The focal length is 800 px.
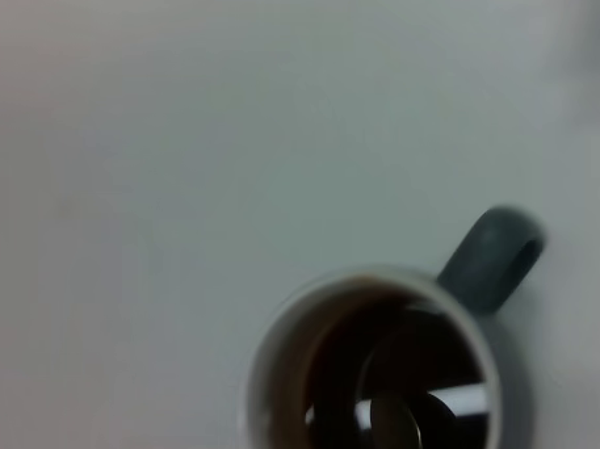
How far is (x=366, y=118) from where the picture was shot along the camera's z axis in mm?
347

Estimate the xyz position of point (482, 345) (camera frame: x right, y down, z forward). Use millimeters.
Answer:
(53, 35, 237)

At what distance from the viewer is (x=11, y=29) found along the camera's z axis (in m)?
0.416

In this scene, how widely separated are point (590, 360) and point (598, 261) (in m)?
0.037

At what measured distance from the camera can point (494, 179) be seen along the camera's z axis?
1.068 feet

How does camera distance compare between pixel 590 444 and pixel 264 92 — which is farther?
pixel 264 92

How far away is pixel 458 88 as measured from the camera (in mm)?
337

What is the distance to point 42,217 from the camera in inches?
15.28

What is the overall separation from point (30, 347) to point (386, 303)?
0.582 feet

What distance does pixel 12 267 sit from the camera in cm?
38.8

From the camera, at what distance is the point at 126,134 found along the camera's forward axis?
0.383 m

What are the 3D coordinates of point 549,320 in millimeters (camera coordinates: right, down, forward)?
(95, 37, 310)

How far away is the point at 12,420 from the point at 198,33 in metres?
0.201

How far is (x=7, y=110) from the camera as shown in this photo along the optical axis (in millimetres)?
407

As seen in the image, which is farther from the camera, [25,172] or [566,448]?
[25,172]

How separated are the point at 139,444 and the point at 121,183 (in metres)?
0.120

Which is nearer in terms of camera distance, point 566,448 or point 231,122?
point 566,448

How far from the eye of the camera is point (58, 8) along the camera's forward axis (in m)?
0.409

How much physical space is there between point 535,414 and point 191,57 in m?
0.219

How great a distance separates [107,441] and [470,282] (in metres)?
0.188

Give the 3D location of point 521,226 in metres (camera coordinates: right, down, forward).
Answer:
(0.071, 0.001, 0.258)
